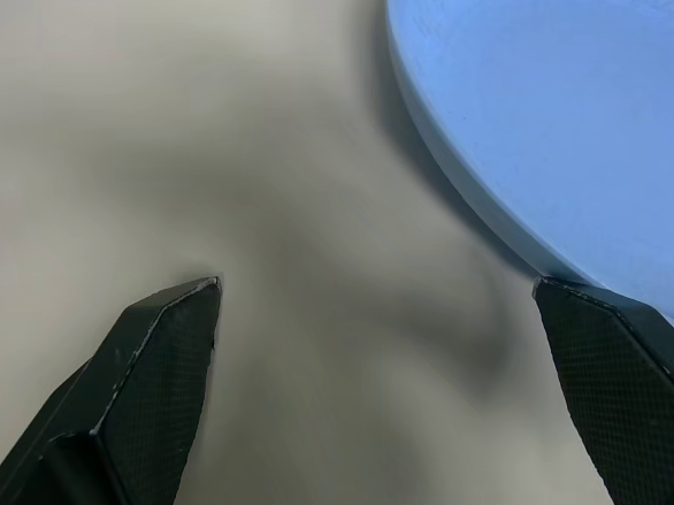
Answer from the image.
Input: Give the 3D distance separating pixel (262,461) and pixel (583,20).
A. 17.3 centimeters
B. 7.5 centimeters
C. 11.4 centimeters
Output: A
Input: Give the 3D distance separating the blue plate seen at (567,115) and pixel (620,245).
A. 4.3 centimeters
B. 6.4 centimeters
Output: A
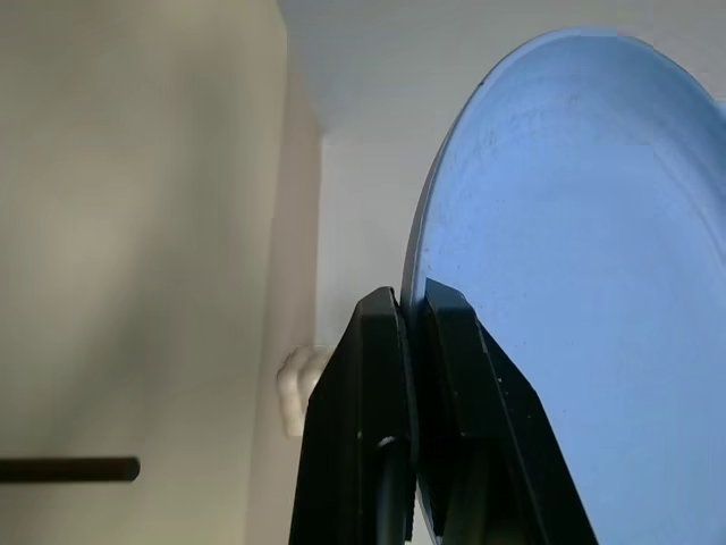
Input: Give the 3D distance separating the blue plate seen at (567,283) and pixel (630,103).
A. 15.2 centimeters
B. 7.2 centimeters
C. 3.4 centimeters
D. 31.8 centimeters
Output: B
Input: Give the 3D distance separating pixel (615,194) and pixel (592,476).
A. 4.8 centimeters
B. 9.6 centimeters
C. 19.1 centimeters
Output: B
